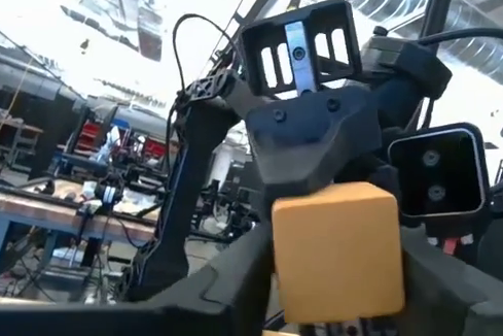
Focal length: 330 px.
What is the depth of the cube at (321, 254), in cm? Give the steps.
True size ≈ 3.2 cm
Edges: (275, 259), (401, 247)
Apparent size = √((401 - 275)² + (259 - 247)²) = 127 px
Depth = focal length · true size / apparent size = 330 · 3.2 / 127 = 8.3 cm
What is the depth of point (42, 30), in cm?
439.0
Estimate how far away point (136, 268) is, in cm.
47.0
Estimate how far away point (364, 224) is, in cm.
8.2
